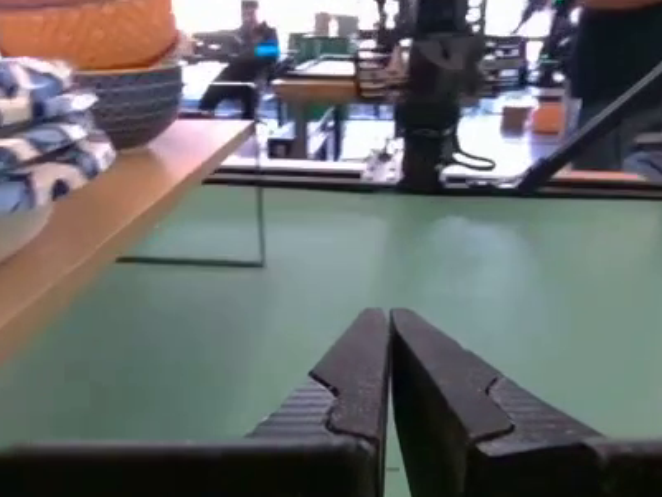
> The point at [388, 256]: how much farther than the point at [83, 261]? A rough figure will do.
The point at [388, 256] is 37 centimetres farther back.
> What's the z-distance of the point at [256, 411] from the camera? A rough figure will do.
Around 36 centimetres.
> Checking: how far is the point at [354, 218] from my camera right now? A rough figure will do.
The point at [354, 218] sits about 70 centimetres away.
